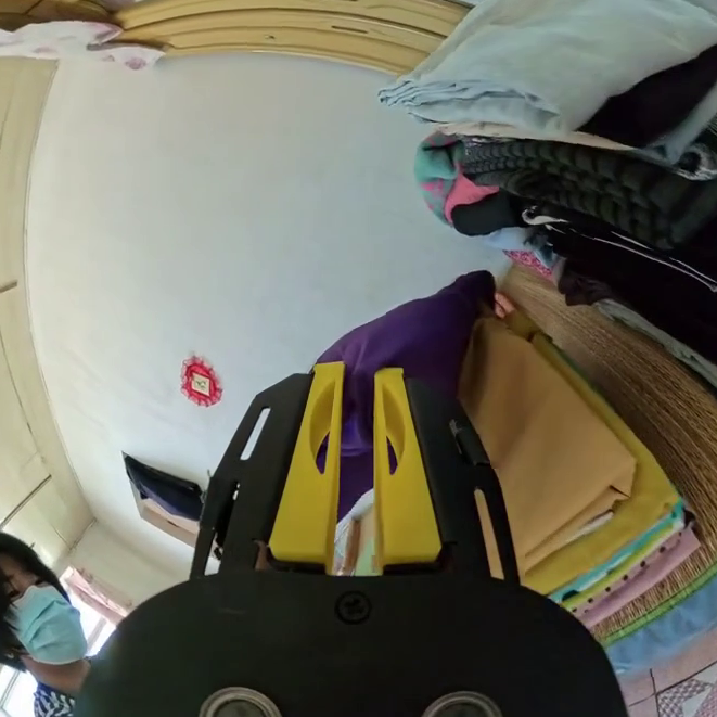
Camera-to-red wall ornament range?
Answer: roughly 1593 millimeters
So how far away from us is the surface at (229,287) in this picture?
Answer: roughly 1316 millimeters
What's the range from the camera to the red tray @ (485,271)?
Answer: no red tray in this image
